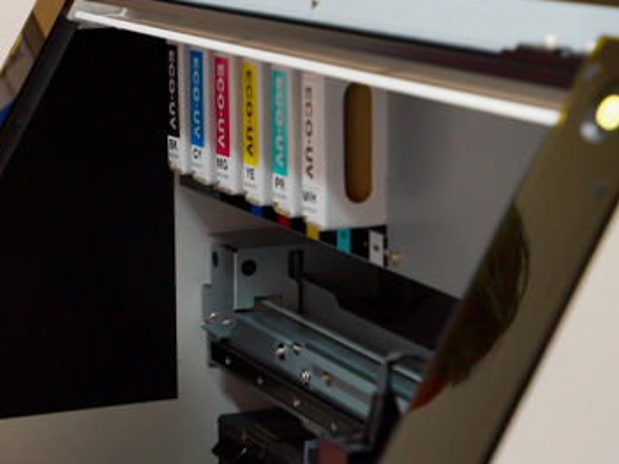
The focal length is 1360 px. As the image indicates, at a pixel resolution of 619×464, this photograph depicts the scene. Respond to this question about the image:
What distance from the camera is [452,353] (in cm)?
81

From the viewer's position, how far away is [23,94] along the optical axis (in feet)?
4.83

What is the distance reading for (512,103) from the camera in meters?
0.83

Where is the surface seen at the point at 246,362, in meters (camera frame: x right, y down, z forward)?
(-0.07, 0.15, 1.55)

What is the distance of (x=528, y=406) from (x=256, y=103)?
24.0 inches

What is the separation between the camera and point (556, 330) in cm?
76

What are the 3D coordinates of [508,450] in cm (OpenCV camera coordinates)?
(11, 12, 77)

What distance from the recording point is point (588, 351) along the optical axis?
775mm

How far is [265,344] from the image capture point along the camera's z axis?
5.02 feet

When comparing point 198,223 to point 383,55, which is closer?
point 383,55

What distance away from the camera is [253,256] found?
1.61 m

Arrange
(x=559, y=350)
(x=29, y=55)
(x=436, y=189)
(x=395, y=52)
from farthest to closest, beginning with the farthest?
(x=29, y=55) > (x=436, y=189) > (x=395, y=52) > (x=559, y=350)

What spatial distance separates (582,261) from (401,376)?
158mm

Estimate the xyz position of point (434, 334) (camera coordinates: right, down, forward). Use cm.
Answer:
(12, 10, 132)

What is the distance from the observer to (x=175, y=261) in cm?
162

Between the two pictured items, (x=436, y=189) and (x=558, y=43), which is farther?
(x=436, y=189)

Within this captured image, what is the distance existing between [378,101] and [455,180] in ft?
0.37

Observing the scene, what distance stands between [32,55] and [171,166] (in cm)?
21

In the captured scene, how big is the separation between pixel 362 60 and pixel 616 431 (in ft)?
1.12

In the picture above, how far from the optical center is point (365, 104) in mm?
1235

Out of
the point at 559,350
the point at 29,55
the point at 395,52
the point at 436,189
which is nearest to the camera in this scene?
the point at 559,350

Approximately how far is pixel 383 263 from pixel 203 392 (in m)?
0.47

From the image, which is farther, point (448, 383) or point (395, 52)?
point (395, 52)
